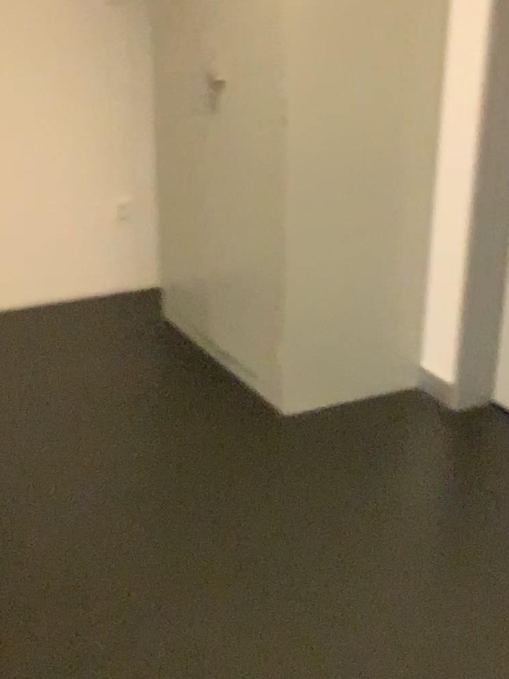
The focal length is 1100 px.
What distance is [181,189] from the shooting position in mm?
4021

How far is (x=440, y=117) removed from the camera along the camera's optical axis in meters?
3.28

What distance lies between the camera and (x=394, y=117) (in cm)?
318

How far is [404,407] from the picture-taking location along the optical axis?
346cm

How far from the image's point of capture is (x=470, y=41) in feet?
10.4

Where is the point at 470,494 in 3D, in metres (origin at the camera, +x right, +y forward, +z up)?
(0.58, 2.94, -0.42)

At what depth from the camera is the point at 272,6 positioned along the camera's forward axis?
3021 millimetres

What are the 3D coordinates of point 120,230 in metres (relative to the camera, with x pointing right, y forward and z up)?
(-0.53, 4.38, 0.43)

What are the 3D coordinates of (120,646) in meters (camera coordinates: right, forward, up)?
(-0.29, 2.31, -0.65)

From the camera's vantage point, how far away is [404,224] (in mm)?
3334

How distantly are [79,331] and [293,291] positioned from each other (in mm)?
1108

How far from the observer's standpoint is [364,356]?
345 centimetres

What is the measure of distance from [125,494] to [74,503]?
140 mm

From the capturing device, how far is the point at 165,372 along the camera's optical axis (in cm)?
371
